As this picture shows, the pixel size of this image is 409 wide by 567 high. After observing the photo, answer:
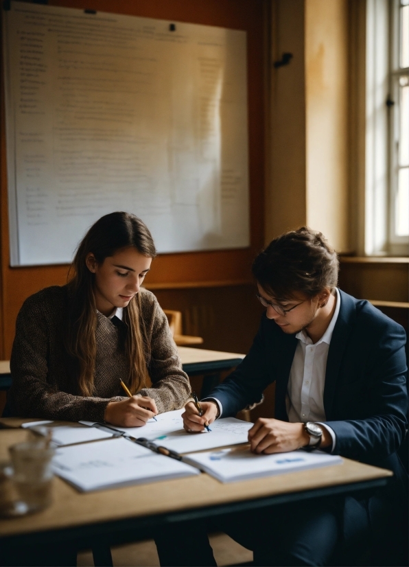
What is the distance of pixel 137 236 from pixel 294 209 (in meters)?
2.26

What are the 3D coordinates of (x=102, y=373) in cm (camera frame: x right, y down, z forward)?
(-32, 28, 209)

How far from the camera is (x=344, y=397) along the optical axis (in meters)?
1.73

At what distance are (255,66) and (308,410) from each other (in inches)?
125

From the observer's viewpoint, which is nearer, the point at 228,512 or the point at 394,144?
the point at 228,512

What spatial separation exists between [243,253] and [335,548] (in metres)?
3.13

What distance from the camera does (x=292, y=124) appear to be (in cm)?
415

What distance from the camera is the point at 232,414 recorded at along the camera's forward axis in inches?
75.9

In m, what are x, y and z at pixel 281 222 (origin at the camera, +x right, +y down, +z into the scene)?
(0.50, -0.40, 4.33)

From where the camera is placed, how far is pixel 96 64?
388 cm

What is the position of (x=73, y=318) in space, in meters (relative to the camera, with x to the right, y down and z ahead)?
(-0.41, 0.11, 2.06)

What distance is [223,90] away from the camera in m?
4.34

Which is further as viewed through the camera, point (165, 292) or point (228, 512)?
point (165, 292)

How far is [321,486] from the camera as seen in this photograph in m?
1.23

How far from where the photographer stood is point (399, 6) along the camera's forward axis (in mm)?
3951

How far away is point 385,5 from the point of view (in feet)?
13.1

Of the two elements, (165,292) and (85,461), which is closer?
(85,461)

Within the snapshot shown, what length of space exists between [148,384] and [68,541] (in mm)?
924

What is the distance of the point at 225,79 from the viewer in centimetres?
434

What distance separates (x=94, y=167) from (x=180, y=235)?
699mm

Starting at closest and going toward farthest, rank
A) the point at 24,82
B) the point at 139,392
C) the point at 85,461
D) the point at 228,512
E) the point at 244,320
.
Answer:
1. the point at 228,512
2. the point at 85,461
3. the point at 139,392
4. the point at 24,82
5. the point at 244,320

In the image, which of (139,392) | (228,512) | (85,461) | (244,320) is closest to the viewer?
(228,512)

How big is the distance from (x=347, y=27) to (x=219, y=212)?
4.53 ft
